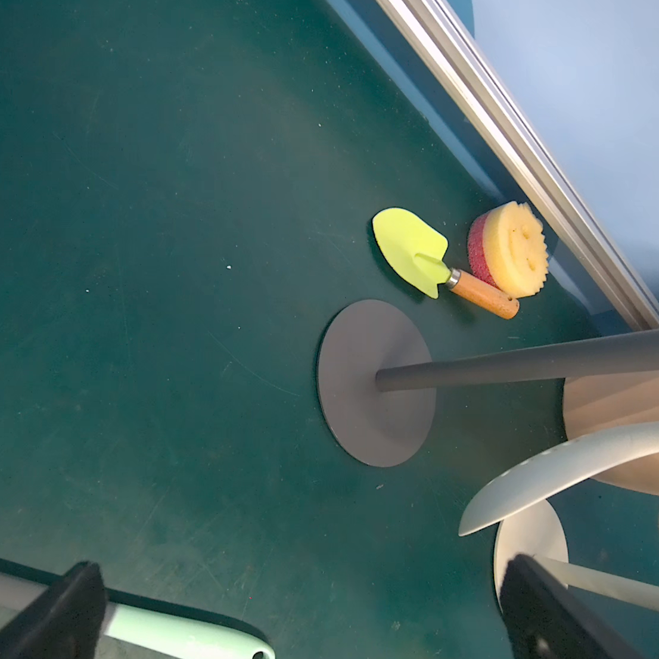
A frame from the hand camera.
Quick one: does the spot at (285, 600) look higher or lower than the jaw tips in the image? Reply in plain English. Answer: The spot at (285, 600) is lower in the image.
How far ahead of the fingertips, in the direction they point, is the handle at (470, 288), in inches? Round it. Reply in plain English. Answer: Only counting the approach direction, the handle at (470, 288) is forward of the fingertip plane by 13 inches.
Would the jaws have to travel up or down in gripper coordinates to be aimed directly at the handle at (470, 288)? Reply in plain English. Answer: For pointing at the handle at (470, 288), the required vertical shift in the gripper's own frame is down.
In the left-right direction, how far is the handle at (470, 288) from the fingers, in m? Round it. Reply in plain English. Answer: The left/right displacement of the handle at (470, 288) relative to the tool tip is 0.17 metres right.
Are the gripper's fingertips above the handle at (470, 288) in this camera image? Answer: No.
